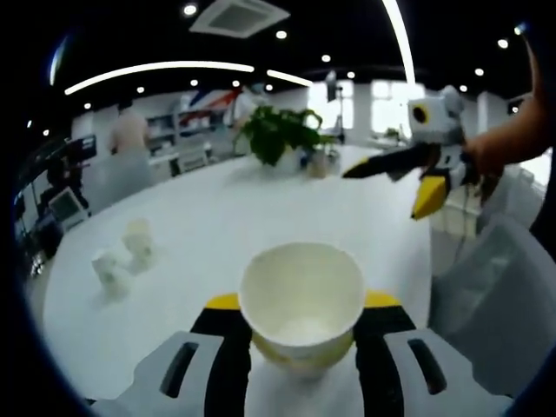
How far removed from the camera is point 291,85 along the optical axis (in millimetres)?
5549

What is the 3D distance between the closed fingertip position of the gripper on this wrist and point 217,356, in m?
0.08

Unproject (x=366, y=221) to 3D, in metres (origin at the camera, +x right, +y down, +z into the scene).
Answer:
(0.163, 0.017, 0.417)

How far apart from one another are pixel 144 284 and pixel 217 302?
0.28m

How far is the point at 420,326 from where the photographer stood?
0.541 ft

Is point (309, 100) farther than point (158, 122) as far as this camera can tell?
Yes

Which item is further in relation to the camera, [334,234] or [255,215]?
[255,215]

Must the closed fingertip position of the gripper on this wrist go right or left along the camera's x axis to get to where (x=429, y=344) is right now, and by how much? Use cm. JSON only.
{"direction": "right", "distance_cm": 5.7}

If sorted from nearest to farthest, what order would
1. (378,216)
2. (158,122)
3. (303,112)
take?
(378,216) → (303,112) → (158,122)

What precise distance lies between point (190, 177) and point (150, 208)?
390 mm

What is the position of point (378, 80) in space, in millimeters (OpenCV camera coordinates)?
(2422, -3968, 4067)

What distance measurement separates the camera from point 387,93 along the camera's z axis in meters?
4.11

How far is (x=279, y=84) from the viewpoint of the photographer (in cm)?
575.5

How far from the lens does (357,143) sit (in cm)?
519.1

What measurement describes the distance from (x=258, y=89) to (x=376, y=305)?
170.6 centimetres

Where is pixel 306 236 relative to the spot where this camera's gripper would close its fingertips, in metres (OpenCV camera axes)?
(0.021, -0.005, 0.243)

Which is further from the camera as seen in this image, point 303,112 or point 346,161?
point 346,161

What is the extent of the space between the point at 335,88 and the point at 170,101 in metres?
4.58

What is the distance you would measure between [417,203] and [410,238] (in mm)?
263

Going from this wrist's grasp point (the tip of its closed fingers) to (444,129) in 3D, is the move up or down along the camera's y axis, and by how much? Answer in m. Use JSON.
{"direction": "up", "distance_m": 0.150}

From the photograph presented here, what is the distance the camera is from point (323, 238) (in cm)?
36.1

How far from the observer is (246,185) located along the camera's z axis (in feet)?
2.23

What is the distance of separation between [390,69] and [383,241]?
5131 millimetres

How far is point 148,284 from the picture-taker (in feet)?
0.75

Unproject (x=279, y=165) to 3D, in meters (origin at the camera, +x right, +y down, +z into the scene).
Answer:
(-0.072, -0.196, 0.737)

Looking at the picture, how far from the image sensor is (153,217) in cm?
46.1

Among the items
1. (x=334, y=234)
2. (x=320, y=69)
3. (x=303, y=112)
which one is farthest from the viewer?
(x=320, y=69)
